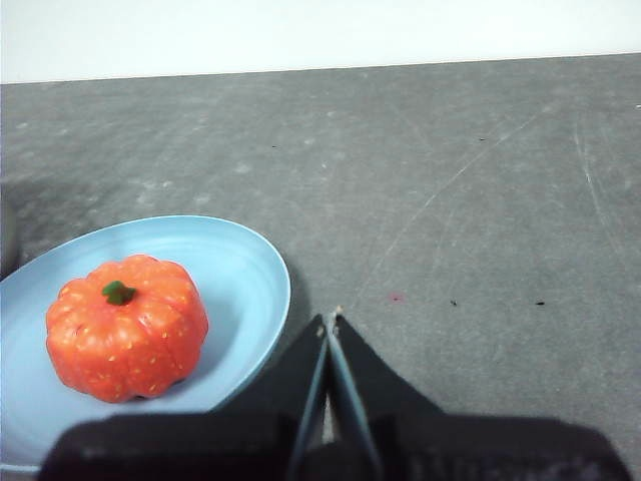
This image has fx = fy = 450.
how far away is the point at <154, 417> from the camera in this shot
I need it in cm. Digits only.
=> 6
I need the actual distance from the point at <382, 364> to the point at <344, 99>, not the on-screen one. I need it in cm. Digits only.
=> 55
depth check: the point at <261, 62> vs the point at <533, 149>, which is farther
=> point at <261, 62>
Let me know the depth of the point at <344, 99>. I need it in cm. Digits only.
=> 60
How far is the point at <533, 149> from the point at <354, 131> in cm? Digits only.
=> 19
